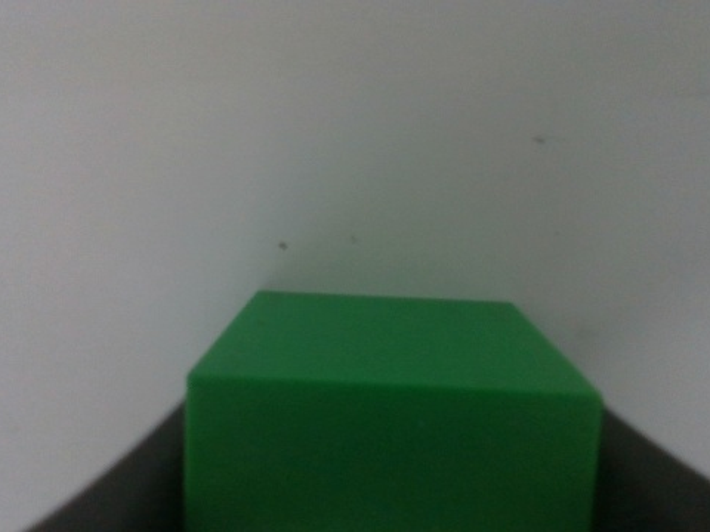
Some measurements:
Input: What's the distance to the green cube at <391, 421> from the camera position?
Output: The green cube at <391, 421> sits about 9 cm away.
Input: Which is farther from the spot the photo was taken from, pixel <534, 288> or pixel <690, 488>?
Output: Pixel <534, 288> is further away.
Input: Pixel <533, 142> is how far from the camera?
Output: 13 cm.
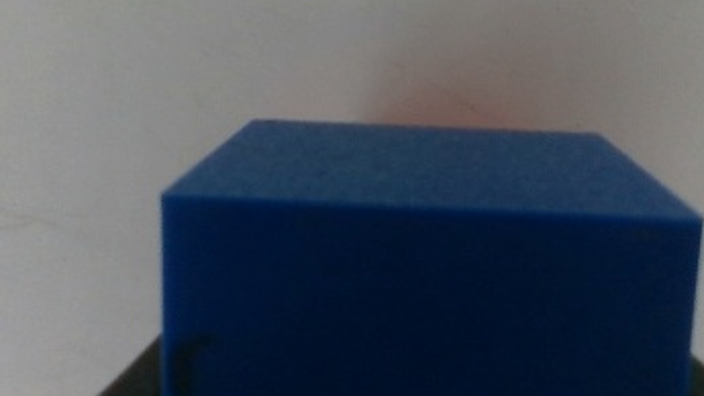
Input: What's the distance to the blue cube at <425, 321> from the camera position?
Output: The blue cube at <425, 321> sits about 10 cm away.
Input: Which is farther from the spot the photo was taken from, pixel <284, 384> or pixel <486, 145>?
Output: Pixel <486, 145> is further away.
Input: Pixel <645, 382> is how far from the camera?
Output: 10 cm.
